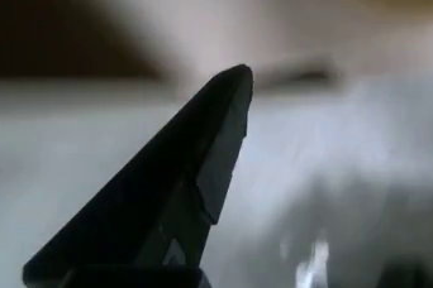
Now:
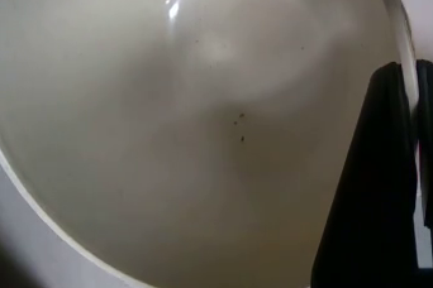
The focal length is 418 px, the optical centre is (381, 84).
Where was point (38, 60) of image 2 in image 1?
out of view
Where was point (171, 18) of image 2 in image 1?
out of view
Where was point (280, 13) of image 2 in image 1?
out of view
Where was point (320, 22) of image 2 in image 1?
out of view
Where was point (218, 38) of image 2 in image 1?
out of view
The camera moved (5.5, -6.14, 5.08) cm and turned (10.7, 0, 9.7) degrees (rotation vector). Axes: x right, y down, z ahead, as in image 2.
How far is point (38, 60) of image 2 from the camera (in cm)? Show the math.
In image 1: out of view, so can't triangulate
Estimated depth ≈ 15.9 cm
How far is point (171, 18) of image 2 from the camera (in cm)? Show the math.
In image 1: out of view, so can't triangulate
Estimated depth ≈ 18.1 cm
